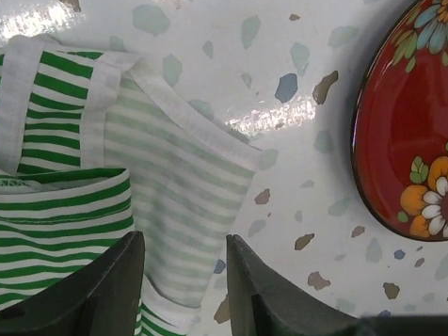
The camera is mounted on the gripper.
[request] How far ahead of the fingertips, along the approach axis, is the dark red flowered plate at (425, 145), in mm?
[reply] 79
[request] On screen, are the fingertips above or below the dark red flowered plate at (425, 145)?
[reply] below
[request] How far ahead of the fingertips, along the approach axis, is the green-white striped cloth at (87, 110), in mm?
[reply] 52
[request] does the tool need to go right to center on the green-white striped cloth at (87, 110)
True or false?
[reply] false
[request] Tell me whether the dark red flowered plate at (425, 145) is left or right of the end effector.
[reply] right
